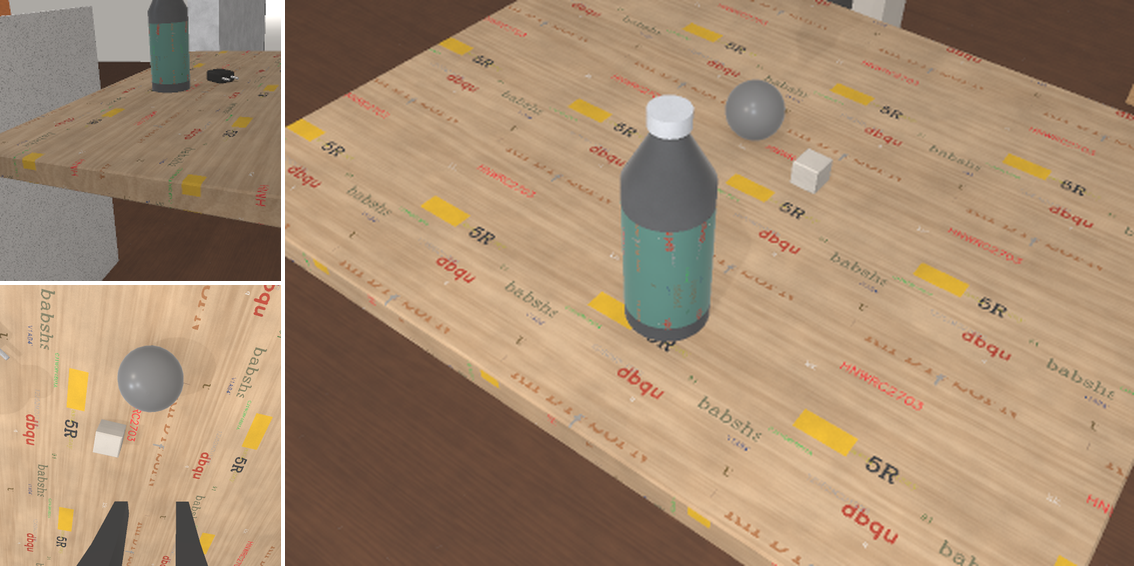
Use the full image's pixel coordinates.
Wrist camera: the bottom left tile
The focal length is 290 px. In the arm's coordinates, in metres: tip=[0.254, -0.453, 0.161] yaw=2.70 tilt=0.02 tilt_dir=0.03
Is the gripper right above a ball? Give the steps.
Ball: pixel (150, 379)
Where the gripper would land: (164, 397)
Gap right in the image ≈ -0.011 m
Gap up in the image ≈ 0.016 m
Image right, in the arm's axes = (cos(yaw), sin(yaw)) = (cos(2.70), sin(2.70)) = (-0.904, 0.427)
Image up, in the arm's axes = (-sin(yaw), cos(yaw)) = (-0.427, -0.904)
Move = gap right × image right + gap up × image up = -0.011 × (-0.904, 0.427) + 0.016 × (-0.427, -0.904) = (0.003, -0.019) m
Goal = tip + move = (0.254, -0.453) + (0.003, -0.019) = (0.257, -0.472) m
Distance to move = √(0.003² + (-0.019)²) = 0.019 m
Lined up (within 0.02 m)? 0.019 < 0.02, so yes
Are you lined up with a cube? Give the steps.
Cube: pixel (109, 438)
Where the gripper would land: (164, 397)
Gap right in the image ≈ -0.057 m
Gap up in the image ≈ -0.058 m
Image right, in the arm's axes = (cos(yaw), sin(yaw)) = (cos(2.70), sin(2.70)) = (-0.904, 0.427)
Image up, in the arm's axes = (-sin(yaw), cos(yaw)) = (-0.427, -0.904)
Move = gap right × image right + gap up × image up = -0.057 × (-0.904, 0.427) + (-0.058) × (-0.427, -0.904) = (0.076, 0.028) m
Goal = tip + move = (0.254, -0.453) + (0.076, 0.028) = (0.330, -0.425) m
Distance to move = √(0.076² + 0.028²) = 0.081 m
Lined up (within 0.02 m)? 0.081 ≥ 0.02, so no
